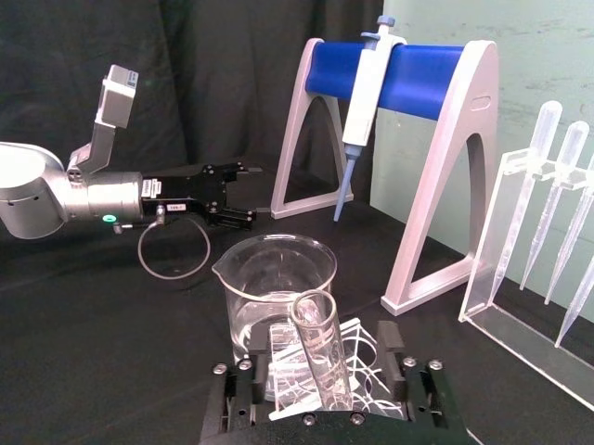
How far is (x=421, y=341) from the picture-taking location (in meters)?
0.38

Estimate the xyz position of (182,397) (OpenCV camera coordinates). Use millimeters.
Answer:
(-100, 153, 320)

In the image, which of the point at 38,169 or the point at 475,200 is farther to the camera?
the point at 475,200

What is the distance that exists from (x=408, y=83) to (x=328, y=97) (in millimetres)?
211

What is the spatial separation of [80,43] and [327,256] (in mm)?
662

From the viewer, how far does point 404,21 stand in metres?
0.84

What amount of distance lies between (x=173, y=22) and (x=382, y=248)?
0.61 metres

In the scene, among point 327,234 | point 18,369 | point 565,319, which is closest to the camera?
point 565,319

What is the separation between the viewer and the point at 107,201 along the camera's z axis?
39.9 centimetres

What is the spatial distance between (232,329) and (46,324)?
9.69 inches

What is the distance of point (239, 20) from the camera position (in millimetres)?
777

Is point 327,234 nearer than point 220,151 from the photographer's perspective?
Yes

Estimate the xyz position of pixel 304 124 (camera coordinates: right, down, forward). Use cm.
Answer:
(2.2, -25.0, 92.7)

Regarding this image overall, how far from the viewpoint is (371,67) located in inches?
15.52

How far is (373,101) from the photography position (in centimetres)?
40.9

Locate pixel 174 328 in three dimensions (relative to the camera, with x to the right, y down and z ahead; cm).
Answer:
(-13.2, 11.4, 39.2)

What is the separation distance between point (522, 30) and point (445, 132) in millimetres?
471

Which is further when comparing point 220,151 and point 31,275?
point 220,151

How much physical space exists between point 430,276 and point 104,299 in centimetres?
39.6

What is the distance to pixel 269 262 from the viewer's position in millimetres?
339

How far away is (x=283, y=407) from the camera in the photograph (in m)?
0.29

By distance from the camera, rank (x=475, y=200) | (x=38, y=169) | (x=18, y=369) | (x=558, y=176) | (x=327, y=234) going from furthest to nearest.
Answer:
1. (x=327, y=234)
2. (x=475, y=200)
3. (x=38, y=169)
4. (x=18, y=369)
5. (x=558, y=176)

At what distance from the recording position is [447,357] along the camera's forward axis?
35.9 centimetres
